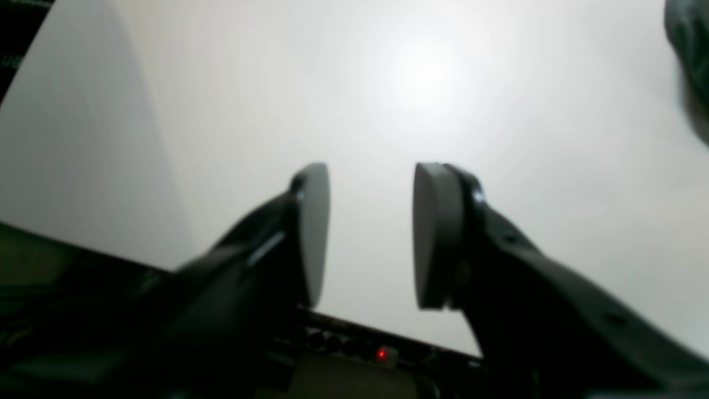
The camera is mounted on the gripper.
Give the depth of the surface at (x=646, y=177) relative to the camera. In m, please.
It's 0.226 meters away.

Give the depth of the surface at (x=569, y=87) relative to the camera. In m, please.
It's 0.245 meters away.

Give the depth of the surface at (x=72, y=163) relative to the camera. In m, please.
It's 0.249 meters away.

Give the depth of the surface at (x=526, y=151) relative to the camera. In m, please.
It's 0.235 meters away.

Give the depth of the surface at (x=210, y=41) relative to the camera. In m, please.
It's 0.268 meters away.

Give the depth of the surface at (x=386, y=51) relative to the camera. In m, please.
It's 0.260 meters away.

